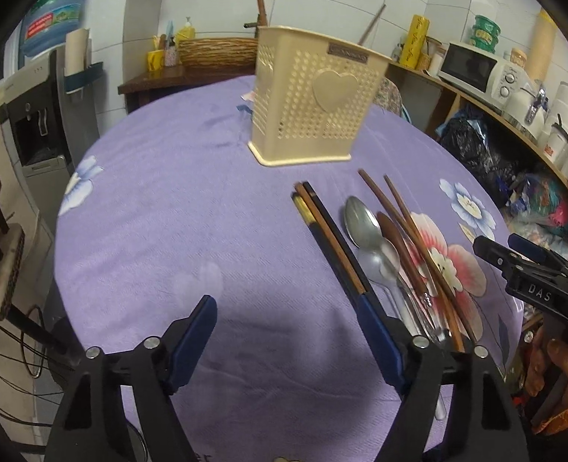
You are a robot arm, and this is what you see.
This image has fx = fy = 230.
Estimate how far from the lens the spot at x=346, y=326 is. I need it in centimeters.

14.2 centimeters

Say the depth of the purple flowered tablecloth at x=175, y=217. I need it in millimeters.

179 millimeters

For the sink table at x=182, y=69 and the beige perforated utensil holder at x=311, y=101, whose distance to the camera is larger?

the sink table

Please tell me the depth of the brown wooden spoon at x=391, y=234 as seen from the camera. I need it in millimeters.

196 millimeters

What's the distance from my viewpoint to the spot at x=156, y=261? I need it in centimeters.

14.9 centimeters

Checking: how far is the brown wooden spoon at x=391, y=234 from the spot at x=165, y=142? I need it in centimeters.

29.2 centimeters

